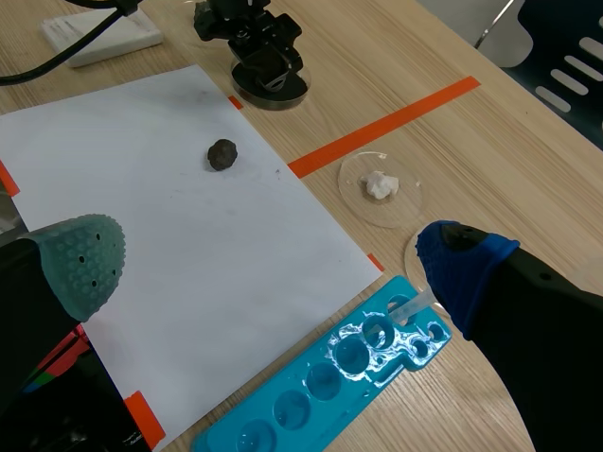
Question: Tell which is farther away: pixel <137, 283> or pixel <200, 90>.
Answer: Pixel <200, 90>.

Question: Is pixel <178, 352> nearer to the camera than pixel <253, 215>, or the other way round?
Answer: Pixel <178, 352>.

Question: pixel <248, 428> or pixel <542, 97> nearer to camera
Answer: Pixel <248, 428>.

